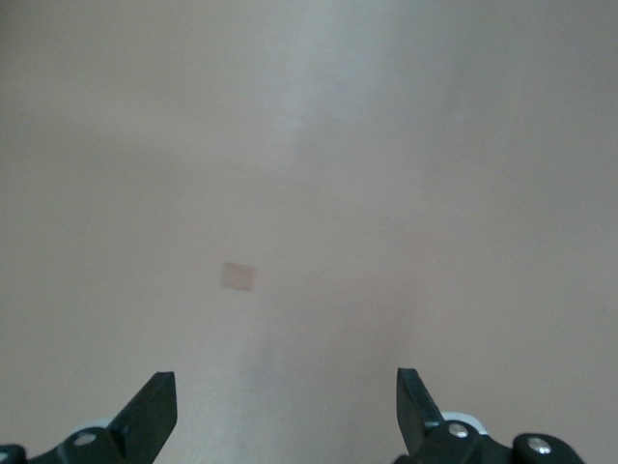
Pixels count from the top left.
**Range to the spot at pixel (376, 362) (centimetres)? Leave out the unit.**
34.0

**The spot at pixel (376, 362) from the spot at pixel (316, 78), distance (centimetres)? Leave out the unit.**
26.1

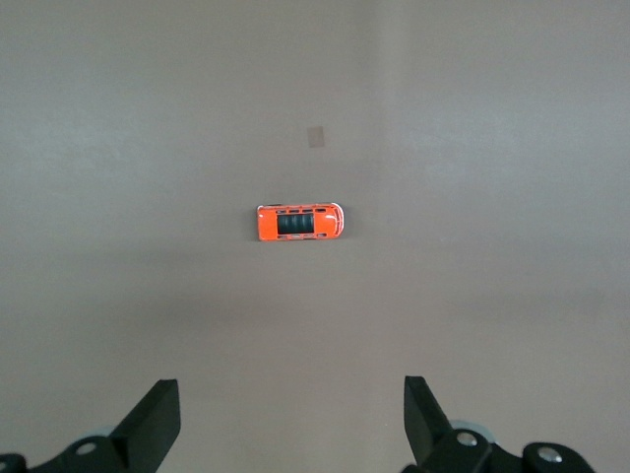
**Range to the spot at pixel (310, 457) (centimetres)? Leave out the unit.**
63.3

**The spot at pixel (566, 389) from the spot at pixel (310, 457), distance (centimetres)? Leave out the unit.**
43.6

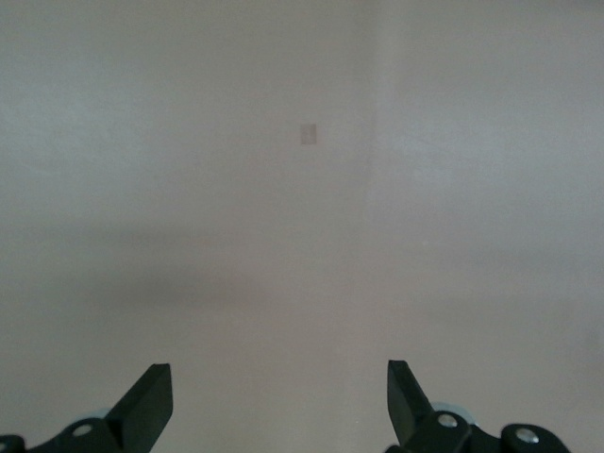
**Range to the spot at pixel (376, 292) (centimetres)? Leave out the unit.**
57.7

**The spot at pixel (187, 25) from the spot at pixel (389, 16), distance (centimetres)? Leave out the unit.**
28.7

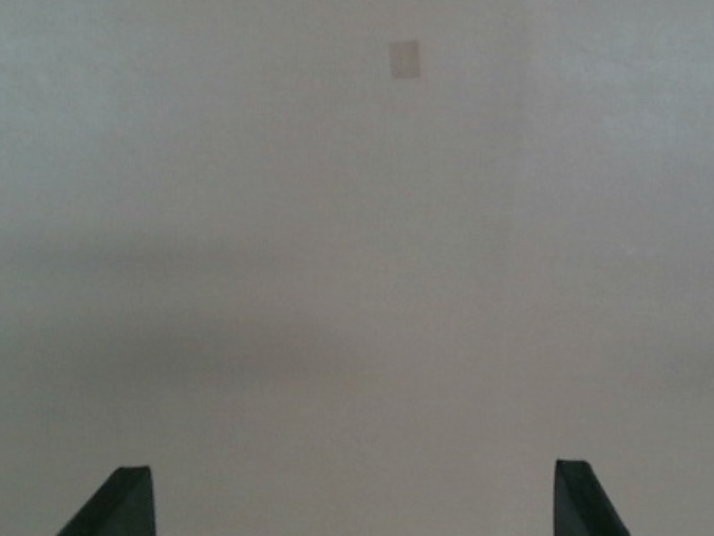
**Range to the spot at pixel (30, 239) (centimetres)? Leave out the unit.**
58.0

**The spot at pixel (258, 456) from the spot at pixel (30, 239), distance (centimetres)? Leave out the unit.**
26.5

